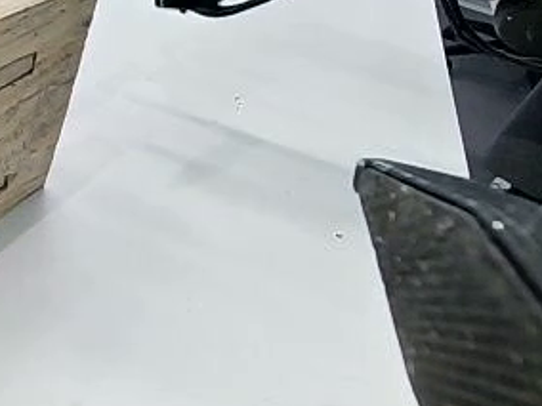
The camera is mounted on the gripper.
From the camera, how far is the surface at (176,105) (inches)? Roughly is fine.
17 in.
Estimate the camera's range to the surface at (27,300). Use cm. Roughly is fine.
27 cm.
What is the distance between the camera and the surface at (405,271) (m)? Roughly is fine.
0.09 m.
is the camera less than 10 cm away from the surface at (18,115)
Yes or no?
No.
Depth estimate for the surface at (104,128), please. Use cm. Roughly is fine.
38 cm.
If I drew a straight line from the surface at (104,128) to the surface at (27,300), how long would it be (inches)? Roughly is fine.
6 in.
